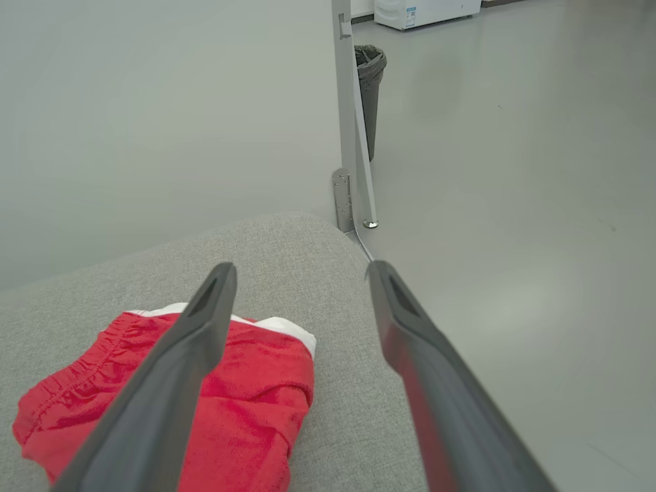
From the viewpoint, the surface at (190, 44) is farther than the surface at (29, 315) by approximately 198 mm.
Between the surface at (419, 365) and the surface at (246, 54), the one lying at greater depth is the surface at (246, 54).
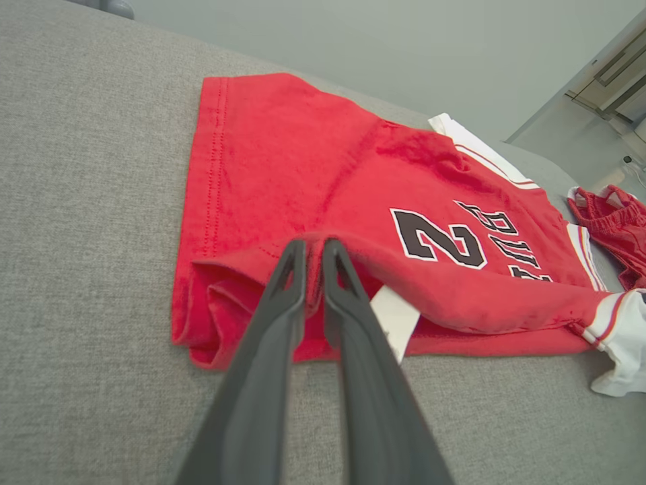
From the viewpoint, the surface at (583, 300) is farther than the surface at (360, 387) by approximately 193 mm.
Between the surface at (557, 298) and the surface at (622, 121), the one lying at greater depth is the surface at (622, 121).
